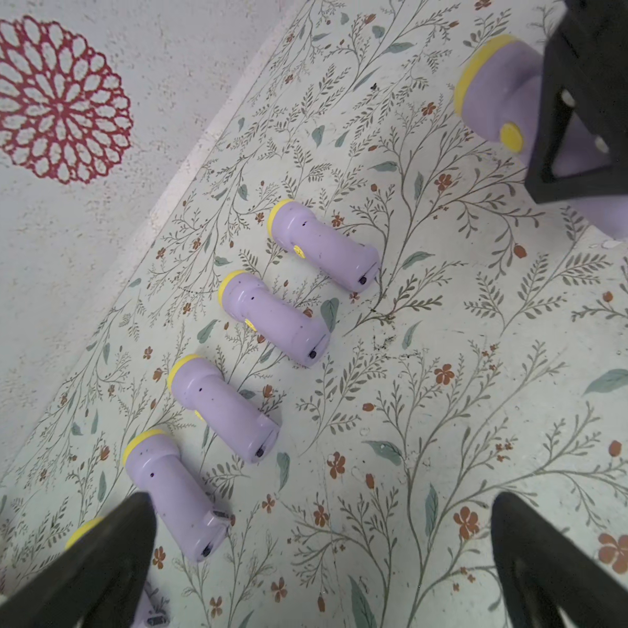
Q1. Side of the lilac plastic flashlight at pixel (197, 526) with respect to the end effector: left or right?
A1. Going by the photo, left.

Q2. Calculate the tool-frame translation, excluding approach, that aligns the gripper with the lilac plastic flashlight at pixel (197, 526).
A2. Move 10 centimetres to the left and 18 centimetres down.

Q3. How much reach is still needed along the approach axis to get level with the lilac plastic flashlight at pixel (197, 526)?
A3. It's 12 centimetres.

